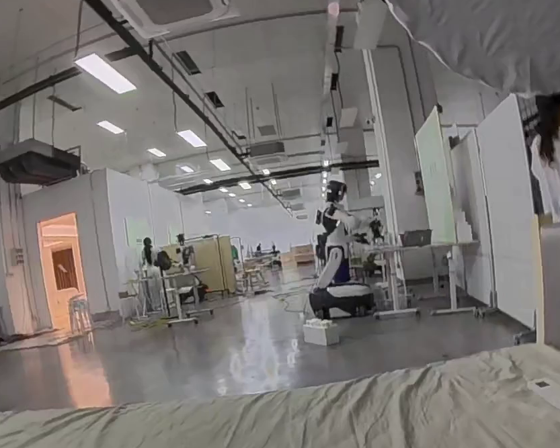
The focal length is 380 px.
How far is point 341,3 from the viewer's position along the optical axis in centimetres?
550.4

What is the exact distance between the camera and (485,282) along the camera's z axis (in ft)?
10.98

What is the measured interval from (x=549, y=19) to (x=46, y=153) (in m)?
7.45

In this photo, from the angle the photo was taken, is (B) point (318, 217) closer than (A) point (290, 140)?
Yes

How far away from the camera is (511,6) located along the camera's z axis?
871 millimetres

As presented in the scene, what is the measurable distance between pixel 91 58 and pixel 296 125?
4.77 metres

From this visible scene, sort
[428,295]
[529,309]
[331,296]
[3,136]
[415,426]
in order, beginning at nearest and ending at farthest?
[415,426]
[529,309]
[331,296]
[428,295]
[3,136]

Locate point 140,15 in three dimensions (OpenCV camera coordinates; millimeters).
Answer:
(-1343, -2057, 3260)

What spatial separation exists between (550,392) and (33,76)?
7395 mm

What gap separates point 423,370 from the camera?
0.91 metres

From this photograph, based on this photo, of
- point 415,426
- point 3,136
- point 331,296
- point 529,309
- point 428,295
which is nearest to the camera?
point 415,426

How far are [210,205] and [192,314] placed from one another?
2.56m

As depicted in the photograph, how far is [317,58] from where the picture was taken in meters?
7.08

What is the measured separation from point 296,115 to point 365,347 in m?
6.16

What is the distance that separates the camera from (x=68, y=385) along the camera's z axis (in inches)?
120.01

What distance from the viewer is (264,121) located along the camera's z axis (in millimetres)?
8179

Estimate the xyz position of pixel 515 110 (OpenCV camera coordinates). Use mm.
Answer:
(1600, -883, 2308)

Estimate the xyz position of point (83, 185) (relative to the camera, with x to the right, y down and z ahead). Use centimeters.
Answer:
(-387.5, -91.7, 701.8)

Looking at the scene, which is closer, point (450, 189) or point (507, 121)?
point (507, 121)

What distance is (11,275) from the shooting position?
629.7 cm

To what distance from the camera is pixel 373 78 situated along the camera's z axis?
6.10 m

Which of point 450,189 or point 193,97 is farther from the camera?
point 193,97

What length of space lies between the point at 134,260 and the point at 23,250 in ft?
8.03
